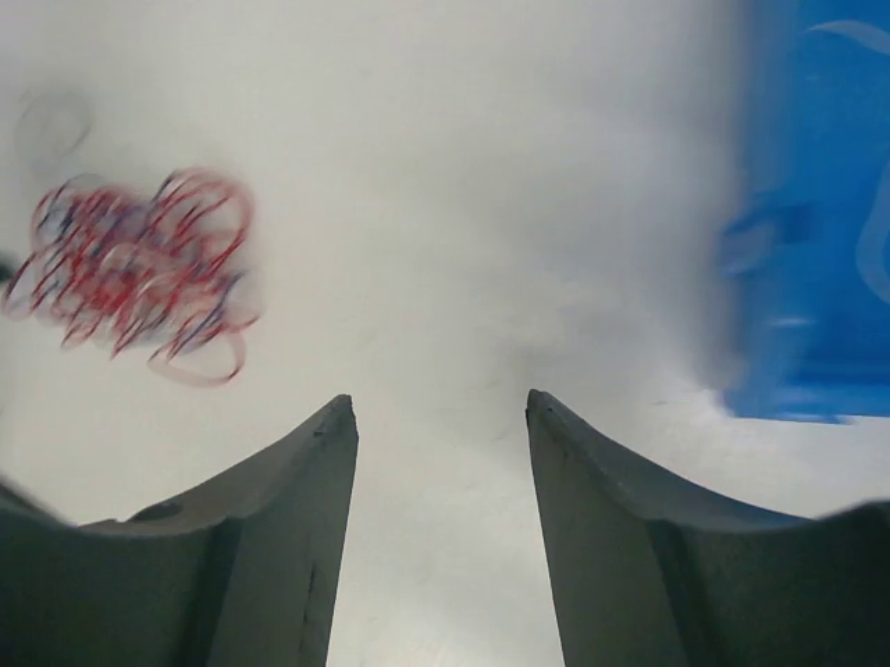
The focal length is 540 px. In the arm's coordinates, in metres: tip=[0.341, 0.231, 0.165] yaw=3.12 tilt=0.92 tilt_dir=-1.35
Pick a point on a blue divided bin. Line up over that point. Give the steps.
Blue divided bin: pixel (804, 257)
Spot straight below the gripper: (529, 373)
Offset right in the image ≈ 0.130 m
Offset up in the image ≈ 0.057 m
Image right, in the arm's axes = (cos(yaw), sin(yaw)) = (cos(3.12), sin(3.12)) = (-1.000, 0.022)
Image up, in the arm's axes = (-sin(yaw), cos(yaw)) = (-0.022, -1.000)
Move = offset right * image right + offset up * image up = 0.130 * (-1.000, 0.022) + 0.057 * (-0.022, -1.000) = (-0.131, -0.054) m
Goal = tip + move = (0.341, 0.231) + (-0.131, -0.054) = (0.210, 0.177) m
Distance to move = sqrt((-0.131)^2 + (-0.054)^2) = 0.142 m
Already lined up (within 0.02 m)? 0.142 >= 0.02, so no
